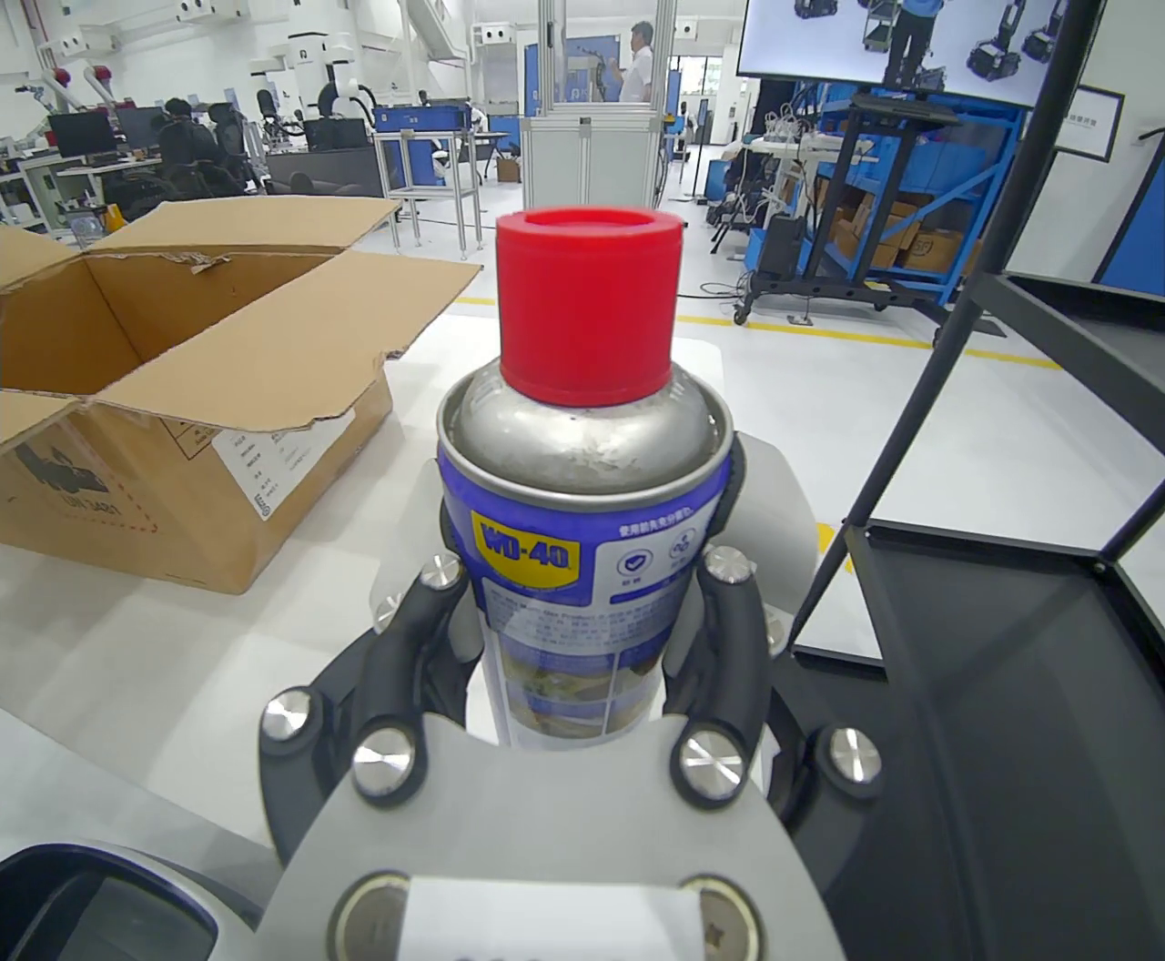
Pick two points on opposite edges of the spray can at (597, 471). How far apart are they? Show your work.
Real span ≈ 5.5 cm
Edges: (444, 496), (729, 450)
Apparent span = √((729 - 444)² + (496 - 450)²) = 289 px
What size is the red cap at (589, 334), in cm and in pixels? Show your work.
Real span ≈ 3.7 cm
Edges: (589, 207), (589, 406)
Apparent span = 406 - 207 = 199 px
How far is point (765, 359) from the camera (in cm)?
196.0
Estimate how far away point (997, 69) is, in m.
1.54
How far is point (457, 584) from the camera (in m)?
0.09
